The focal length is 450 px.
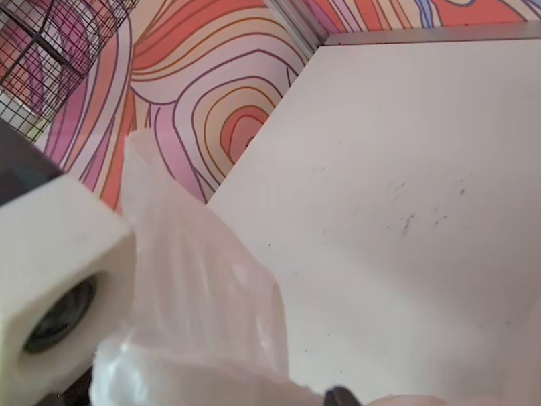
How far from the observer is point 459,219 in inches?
16.12

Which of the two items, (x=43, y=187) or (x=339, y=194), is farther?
(x=339, y=194)

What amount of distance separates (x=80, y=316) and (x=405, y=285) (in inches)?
13.95

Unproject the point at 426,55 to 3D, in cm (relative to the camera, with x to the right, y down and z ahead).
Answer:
(17.6, -16.3, 55.0)

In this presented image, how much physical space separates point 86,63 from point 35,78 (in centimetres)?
8.2

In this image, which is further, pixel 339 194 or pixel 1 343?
pixel 339 194

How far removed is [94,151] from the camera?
62.1 cm

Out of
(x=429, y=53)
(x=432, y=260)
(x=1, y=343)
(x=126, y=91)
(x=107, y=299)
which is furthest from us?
(x=126, y=91)

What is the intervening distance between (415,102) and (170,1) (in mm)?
366

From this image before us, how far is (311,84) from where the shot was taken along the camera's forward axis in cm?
66.6

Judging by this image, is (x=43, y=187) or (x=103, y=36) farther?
(x=103, y=36)

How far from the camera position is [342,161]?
21.16 inches

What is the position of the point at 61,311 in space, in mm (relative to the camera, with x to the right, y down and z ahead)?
(-39, 19, 79)

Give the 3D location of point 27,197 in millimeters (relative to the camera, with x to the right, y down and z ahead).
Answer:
(-45, -1, 77)

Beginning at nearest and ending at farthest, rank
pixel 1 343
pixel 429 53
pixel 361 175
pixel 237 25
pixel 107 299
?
pixel 1 343 < pixel 107 299 < pixel 361 175 < pixel 429 53 < pixel 237 25

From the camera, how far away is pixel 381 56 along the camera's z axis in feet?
1.963

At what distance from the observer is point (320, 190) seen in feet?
1.748

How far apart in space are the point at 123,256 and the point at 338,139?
0.496 m

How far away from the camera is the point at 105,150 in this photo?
630 mm

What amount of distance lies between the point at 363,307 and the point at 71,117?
444 millimetres

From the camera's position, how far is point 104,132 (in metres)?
0.624

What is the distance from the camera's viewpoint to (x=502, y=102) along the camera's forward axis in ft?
1.469

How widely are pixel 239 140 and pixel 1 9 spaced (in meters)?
0.399
